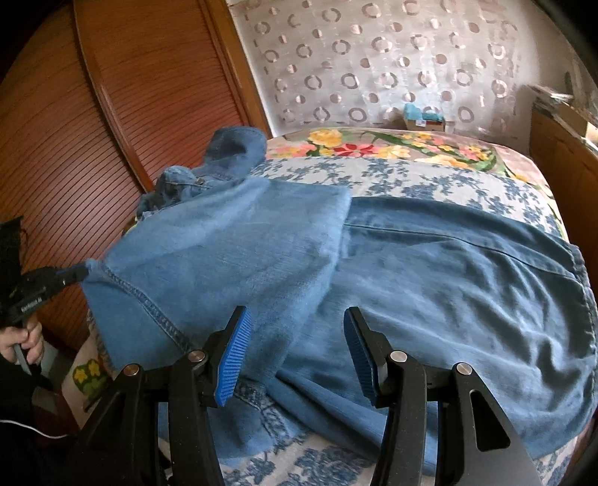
Camera-wise, the surface at 326,78 or the surface at 476,258, which is closer?
1. the surface at 476,258
2. the surface at 326,78
1. the surface at 476,258
Camera-wise, the surface at 419,406 or the surface at 209,282, which is closer?
1. the surface at 209,282
2. the surface at 419,406
2. the surface at 419,406
Camera-wise, the surface at 188,121 or the surface at 164,113, which is closer?
1. the surface at 188,121
2. the surface at 164,113
2. the surface at 164,113
Along the viewing direction, how far away is the surface at 409,169?
1. 0.628 m
2. 0.306 m
2. 0.306 m
